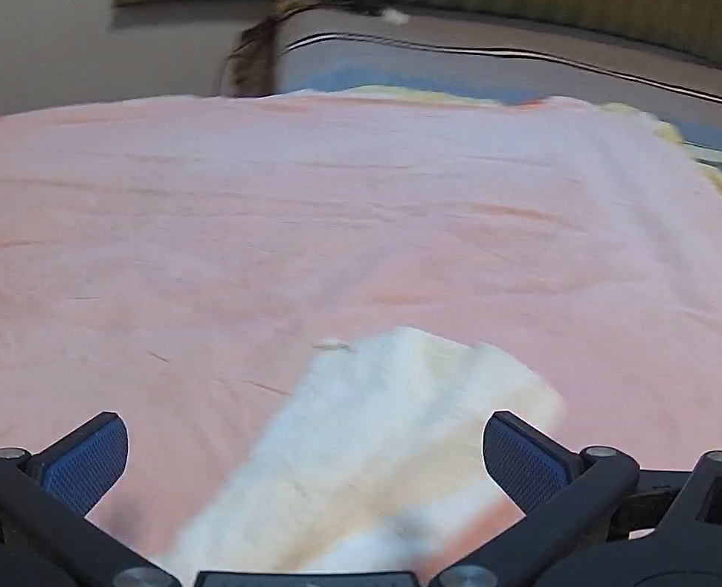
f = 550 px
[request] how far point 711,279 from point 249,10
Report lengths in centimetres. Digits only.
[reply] 119
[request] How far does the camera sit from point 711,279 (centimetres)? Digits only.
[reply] 35
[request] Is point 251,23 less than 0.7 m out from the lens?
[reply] nope
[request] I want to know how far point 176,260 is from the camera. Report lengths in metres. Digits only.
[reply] 0.30
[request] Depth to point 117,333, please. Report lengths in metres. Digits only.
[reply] 0.25
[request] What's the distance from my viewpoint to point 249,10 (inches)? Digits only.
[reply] 47
